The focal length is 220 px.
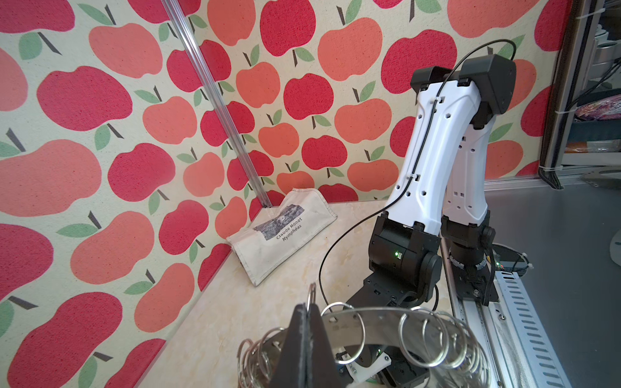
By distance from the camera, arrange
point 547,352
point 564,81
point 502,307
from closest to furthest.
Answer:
point 547,352 → point 502,307 → point 564,81

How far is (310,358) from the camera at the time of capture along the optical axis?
0.065 m

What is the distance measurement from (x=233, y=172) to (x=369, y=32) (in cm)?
68.9

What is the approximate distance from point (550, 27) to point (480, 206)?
17.69 inches

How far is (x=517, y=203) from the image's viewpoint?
59.9cm

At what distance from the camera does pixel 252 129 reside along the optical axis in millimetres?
909

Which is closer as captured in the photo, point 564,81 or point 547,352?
point 547,352

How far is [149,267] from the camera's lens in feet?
2.064

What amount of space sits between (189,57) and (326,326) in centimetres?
93.5

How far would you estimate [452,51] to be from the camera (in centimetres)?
56.9

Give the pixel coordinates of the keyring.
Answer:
(369,322)

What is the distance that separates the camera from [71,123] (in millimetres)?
517

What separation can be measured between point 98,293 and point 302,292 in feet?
1.637

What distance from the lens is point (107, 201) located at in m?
0.563

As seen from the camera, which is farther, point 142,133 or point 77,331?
point 142,133

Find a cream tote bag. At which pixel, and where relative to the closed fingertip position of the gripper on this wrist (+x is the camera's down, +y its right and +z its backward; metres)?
[285, 235], offset (0.089, -0.066, -0.625)

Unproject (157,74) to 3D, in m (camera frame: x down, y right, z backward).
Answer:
(-0.348, -0.477, -0.702)

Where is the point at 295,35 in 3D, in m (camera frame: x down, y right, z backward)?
(-0.446, -0.032, -0.669)

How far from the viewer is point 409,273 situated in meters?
0.271
